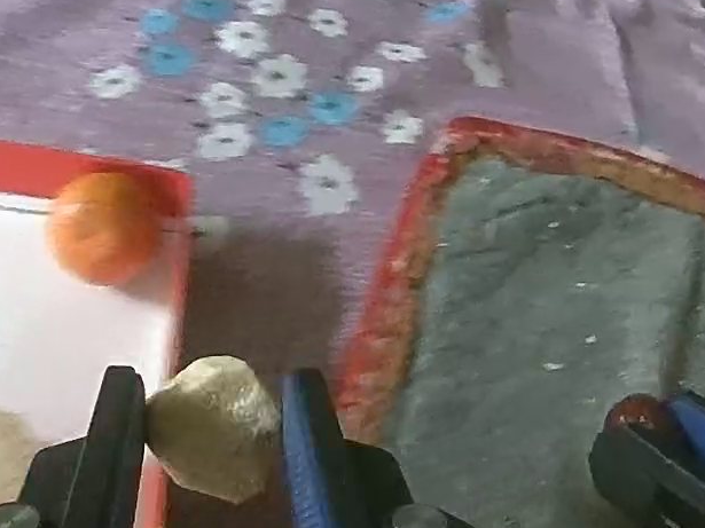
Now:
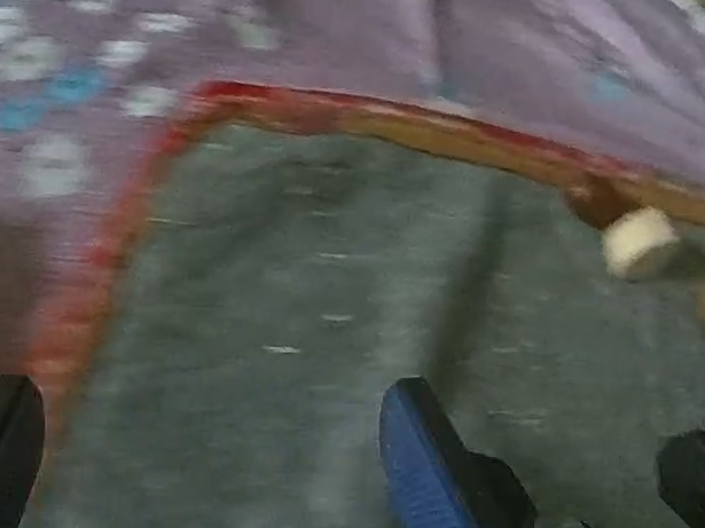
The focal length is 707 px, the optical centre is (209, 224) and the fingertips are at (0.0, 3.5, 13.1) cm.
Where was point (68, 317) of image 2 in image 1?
[372, 333]
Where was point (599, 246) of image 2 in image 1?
out of view
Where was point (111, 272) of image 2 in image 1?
[405, 291]
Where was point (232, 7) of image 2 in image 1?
[459, 43]
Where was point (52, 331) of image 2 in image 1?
[359, 346]
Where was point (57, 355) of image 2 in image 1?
[368, 369]
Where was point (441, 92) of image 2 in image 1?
[640, 139]
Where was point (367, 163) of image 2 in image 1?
[598, 203]
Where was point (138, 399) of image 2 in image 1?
[443, 410]
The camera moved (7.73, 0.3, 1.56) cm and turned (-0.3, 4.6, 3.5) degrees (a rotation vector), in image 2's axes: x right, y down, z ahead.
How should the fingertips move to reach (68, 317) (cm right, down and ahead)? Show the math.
Same point in image 1: (372, 333)
Lens distortion: small
Corrected for the turn = (372, 333) rotated by (0.3, -4.6, -3.5) degrees = (319, 319)
Parallax in x = 319 - 68 = 251 px
Pixels from centre = 319 - 209 = 110 px
Depth = (focal length * move right - pixels from centre * move ahead) / parallax = (707 * 7.73 - 110 * 1.56) / 251 = (5465.11 - 171.6) / 251 = 5293.51 / 251 = 21.1 cm
Right of the camera = (x - centre x) * depth / focal length = (68 - 209) * 21.1 / 707 = -4.2 cm
Down from the camera = (y - centre y) * depth / focal length = (317 - 224) * 21.1 / 707 = 2.8 cm
Offset = (right, down, depth) - fingertips = (-4.2, 2.8, 21.1) - (0.0, 3.5, 13.1) = (-4.2, -0.7, 8.0) cm
Between the fingers? no
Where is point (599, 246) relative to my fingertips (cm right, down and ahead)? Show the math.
Same point in image 1: out of view, so can't triangulate
Estimated depth: about 23.6 cm
Right of the camera: about 14.6 cm
Down from the camera: about 0.8 cm
Offset = (right, down, depth) - fingertips = (14.6, 0.8, 23.6) - (0.0, 3.5, 13.1) = (14.6, -2.7, 10.5) cm
Between the fingers? no
